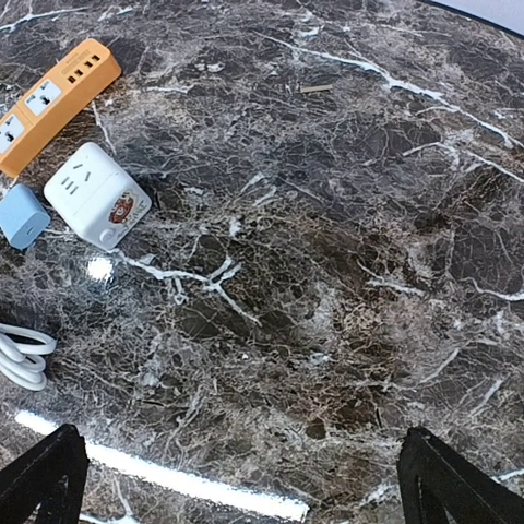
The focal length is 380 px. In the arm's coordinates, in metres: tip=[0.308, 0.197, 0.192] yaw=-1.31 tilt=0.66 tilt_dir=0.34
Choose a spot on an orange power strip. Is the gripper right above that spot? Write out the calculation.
Orange power strip: pixel (90, 68)
Where the gripper would land: (261, 383)
Gap right in the picture ≈ -0.156 m
Gap up in the picture ≈ 0.279 m
Picture right, in the arm's axes = (cos(yaw), sin(yaw)) = (cos(-1.31), sin(-1.31)) = (0.258, -0.966)
Picture up, in the arm's axes = (-sin(yaw), cos(yaw)) = (0.966, 0.258)
Move = gap right × picture right + gap up × picture up = -0.156 × (0.258, -0.966) + 0.279 × (0.966, 0.258) = (0.229, 0.223) m
Goal = tip + move = (0.308, 0.197) + (0.229, 0.223) = (0.537, 0.420) m
Distance to move = √(0.229² + 0.223²) = 0.320 m
Lined up (within 0.02 m)? 0.320 ≥ 0.02, so no
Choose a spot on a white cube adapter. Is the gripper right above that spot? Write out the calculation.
White cube adapter: pixel (92, 191)
Where the gripper would land: (261, 383)
Gap right in the picture ≈ -0.117 m
Gap up in the picture ≈ 0.134 m
Picture right, in the arm's axes = (cos(yaw), sin(yaw)) = (cos(-1.31), sin(-1.31)) = (0.258, -0.966)
Picture up, in the arm's axes = (-sin(yaw), cos(yaw)) = (0.966, 0.258)
Move = gap right × picture right + gap up × picture up = -0.117 × (0.258, -0.966) + 0.134 × (0.966, 0.258) = (0.099, 0.148) m
Goal = tip + move = (0.308, 0.197) + (0.099, 0.148) = (0.407, 0.345) m
Distance to move = √(0.099² + 0.148²) = 0.178 m
Lined up (within 0.02 m)? 0.178 ≥ 0.02, so no
